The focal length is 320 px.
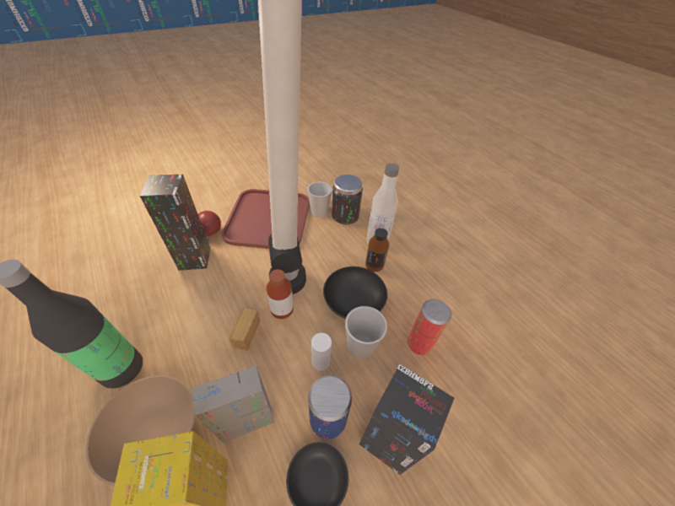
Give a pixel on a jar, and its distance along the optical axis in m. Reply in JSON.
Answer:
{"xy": [347, 199], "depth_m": 0.824}

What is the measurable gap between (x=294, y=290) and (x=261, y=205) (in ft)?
1.10

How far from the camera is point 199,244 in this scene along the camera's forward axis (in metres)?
0.72

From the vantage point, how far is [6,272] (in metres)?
0.38

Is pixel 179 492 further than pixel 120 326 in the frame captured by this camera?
No

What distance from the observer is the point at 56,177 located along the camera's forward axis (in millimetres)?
978

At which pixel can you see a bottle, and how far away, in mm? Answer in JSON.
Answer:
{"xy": [384, 202], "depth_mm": 735}

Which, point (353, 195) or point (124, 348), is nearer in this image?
point (124, 348)

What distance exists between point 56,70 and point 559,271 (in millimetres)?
2245

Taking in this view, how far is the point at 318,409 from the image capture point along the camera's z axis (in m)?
0.46

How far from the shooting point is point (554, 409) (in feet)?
1.94

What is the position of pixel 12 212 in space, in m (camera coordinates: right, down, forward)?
(-0.889, -0.110, 0.866)

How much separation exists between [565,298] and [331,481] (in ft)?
2.19

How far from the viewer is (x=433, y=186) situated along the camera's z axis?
104.0 centimetres

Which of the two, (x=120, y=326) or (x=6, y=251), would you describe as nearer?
(x=120, y=326)

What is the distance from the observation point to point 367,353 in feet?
2.01

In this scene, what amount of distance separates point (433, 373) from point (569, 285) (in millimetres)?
452

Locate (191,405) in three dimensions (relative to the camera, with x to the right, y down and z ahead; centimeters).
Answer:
(-24.7, 25.7, 53.5)

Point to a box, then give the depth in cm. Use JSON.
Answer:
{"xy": [407, 421], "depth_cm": 37.8}

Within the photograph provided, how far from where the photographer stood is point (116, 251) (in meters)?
0.79
